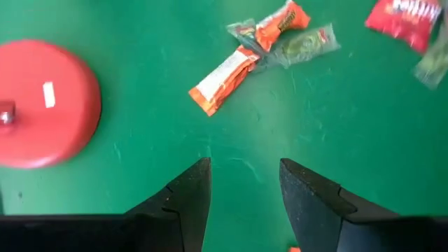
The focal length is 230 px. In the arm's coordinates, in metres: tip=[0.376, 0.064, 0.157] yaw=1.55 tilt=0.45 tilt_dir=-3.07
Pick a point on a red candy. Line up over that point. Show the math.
Red candy: pixel (403, 18)
Going straight down, the gripper lands at: (241, 157)
Offset right in the picture ≈ 0.196 m
Offset up in the picture ≈ 0.164 m
Picture right, in the arm's axes = (cos(yaw), sin(yaw)) = (cos(1.55), sin(1.55)) = (0.021, 1.000)
Picture up, in the arm's axes = (-sin(yaw), cos(yaw)) = (-1.000, 0.021)
Move = offset right × picture right + offset up × picture up = 0.196 × (0.021, 1.000) + 0.164 × (-1.000, 0.021) = (-0.160, 0.199) m
New position = tip + move = (0.376, 0.064) + (-0.160, 0.199) = (0.216, 0.263) m
Length of the move = √((-0.160)² + 0.199²) = 0.255 m
Lined up before the move (within 0.02 m)? 0.255 ≥ 0.02, so no
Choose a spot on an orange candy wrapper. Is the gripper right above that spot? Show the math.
Orange candy wrapper: pixel (213, 89)
Going straight down, the gripper lands at: (241, 157)
Offset right in the picture ≈ -0.033 m
Offset up in the picture ≈ 0.078 m
Picture right, in the arm's axes = (cos(yaw), sin(yaw)) = (cos(1.55), sin(1.55)) = (0.021, 1.000)
Picture up, in the arm's axes = (-sin(yaw), cos(yaw)) = (-1.000, 0.021)
Move = offset right × picture right + offset up × picture up = -0.033 × (0.021, 1.000) + 0.078 × (-1.000, 0.021) = (-0.079, -0.031) m
New position = tip + move = (0.376, 0.064) + (-0.079, -0.031) = (0.297, 0.033) m
Length of the move = √((-0.079)² + (-0.031)²) = 0.085 m
Lined up (within 0.02 m)? 0.085 ≥ 0.02, so no
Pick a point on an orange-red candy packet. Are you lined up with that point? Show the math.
Orange-red candy packet: pixel (290, 17)
Going straight down, the gripper lands at: (241, 157)
Offset right in the picture ≈ 0.058 m
Offset up in the picture ≈ 0.160 m
Picture right, in the arm's axes = (cos(yaw), sin(yaw)) = (cos(1.55), sin(1.55)) = (0.021, 1.000)
Picture up, in the arm's axes = (-sin(yaw), cos(yaw)) = (-1.000, 0.021)
Move = offset right × picture right + offset up × picture up = 0.058 × (0.021, 1.000) + 0.160 × (-1.000, 0.021) = (-0.159, 0.061) m
New position = tip + move = (0.376, 0.064) + (-0.159, 0.061) = (0.217, 0.125) m
Length of the move = √((-0.159)² + 0.061²) = 0.170 m
Lined up (within 0.02 m)? 0.170 ≥ 0.02, so no
